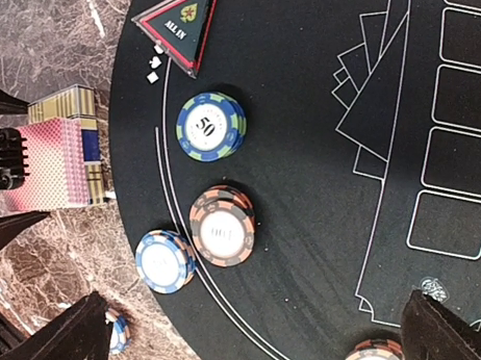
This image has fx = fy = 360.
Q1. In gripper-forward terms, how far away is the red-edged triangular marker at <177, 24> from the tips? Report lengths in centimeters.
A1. Approx. 17.6 centimeters.

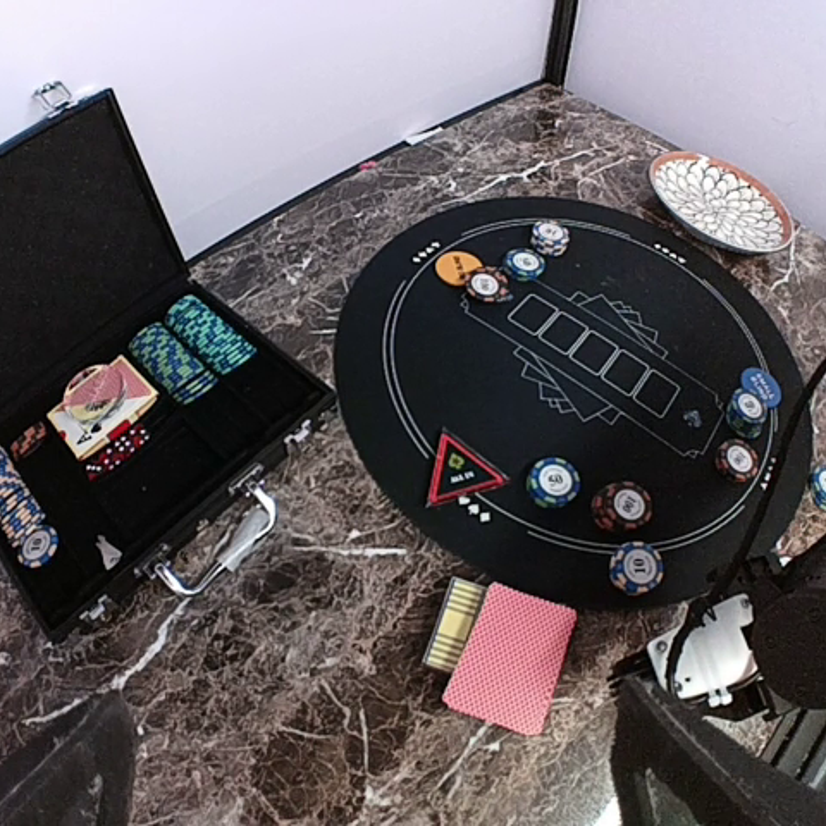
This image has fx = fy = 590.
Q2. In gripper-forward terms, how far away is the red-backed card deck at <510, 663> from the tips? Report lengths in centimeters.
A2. Approx. 19.2 centimeters.

